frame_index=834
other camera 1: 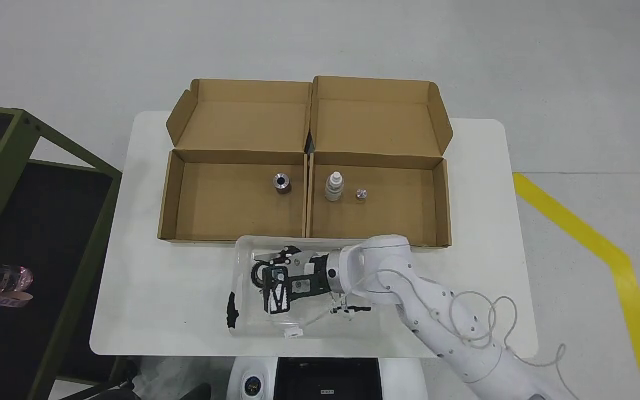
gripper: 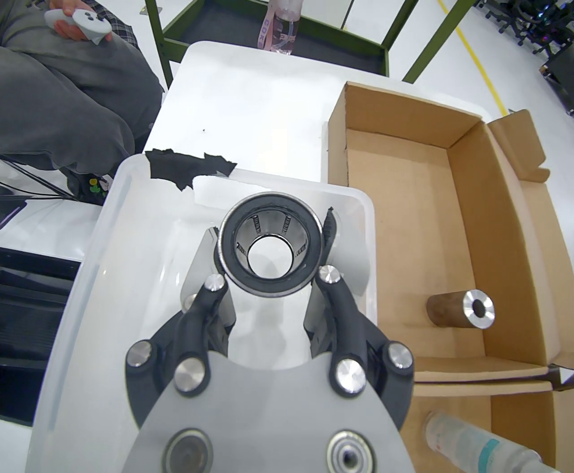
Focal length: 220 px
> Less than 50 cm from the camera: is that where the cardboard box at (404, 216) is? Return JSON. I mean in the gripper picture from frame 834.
{"answer": true}
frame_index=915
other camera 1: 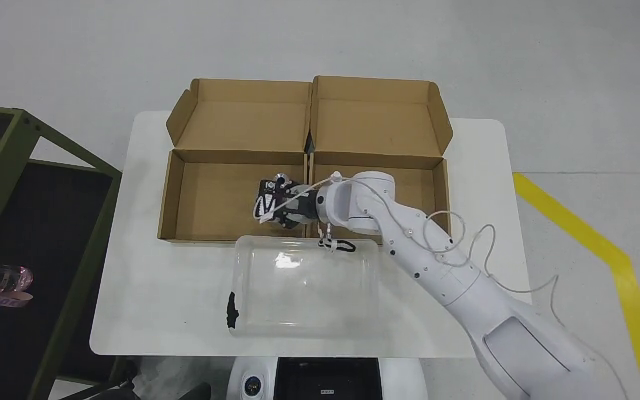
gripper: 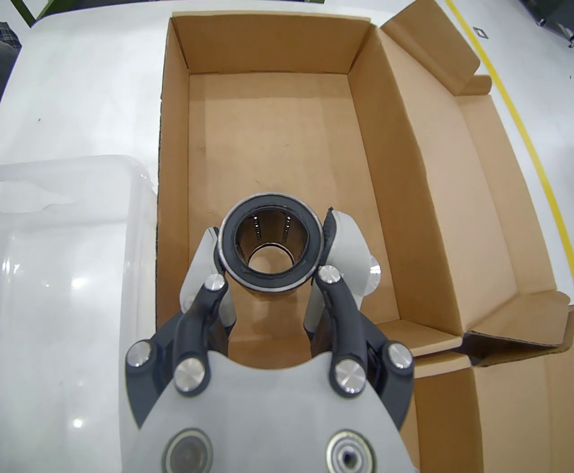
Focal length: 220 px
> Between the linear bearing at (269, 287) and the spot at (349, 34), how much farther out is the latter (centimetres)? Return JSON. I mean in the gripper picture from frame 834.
{"answer_cm": 57.9}
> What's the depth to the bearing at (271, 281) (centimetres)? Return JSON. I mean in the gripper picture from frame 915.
{"answer_cm": 10.3}
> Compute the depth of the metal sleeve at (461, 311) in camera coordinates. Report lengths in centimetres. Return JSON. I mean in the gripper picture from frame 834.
{"answer_cm": 20.1}
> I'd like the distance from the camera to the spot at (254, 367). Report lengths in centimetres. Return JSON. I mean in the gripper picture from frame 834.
{"answer_cm": 20.7}
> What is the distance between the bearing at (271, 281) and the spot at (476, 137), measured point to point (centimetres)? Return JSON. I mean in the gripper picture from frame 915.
{"answer_cm": 39.3}
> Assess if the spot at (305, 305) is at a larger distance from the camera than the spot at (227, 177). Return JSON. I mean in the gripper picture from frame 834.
{"answer": true}
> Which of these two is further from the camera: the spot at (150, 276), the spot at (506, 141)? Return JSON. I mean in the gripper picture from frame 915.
{"answer": "spot at (506, 141)"}
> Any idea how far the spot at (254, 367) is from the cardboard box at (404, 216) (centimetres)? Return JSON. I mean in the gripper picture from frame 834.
{"answer_cm": 25.7}
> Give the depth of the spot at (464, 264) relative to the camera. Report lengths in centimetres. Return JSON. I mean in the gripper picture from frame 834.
{"answer_cm": 27.0}
